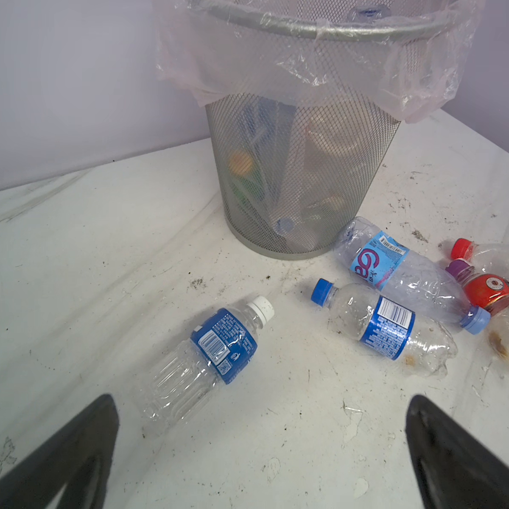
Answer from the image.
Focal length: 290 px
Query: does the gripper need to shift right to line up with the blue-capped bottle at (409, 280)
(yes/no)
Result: Yes.
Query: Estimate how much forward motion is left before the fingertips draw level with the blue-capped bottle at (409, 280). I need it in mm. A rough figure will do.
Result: 236
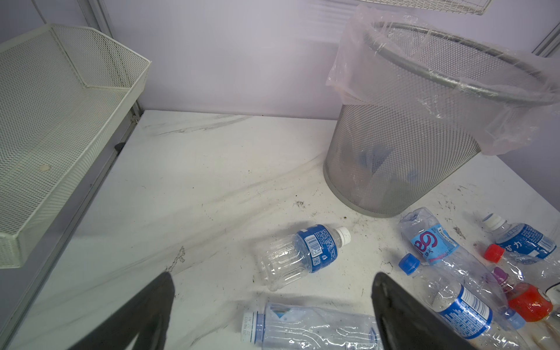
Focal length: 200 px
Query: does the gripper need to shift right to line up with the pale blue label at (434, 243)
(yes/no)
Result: Yes.
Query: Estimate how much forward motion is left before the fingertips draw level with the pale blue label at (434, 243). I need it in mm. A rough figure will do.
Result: 193
